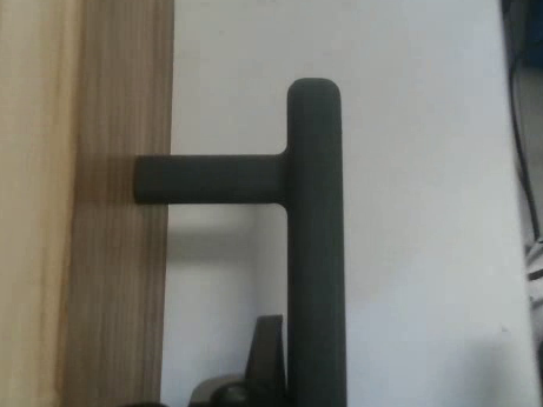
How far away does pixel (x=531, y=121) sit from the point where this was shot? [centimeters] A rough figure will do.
Maybe 88cm.
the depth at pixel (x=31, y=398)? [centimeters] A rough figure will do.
Estimated at 12cm.
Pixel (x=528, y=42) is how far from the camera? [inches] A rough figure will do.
35in or so.
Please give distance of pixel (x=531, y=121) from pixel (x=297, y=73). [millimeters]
~684mm
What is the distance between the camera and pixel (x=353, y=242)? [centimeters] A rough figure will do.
Close to 26cm.
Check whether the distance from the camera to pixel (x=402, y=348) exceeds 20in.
No.
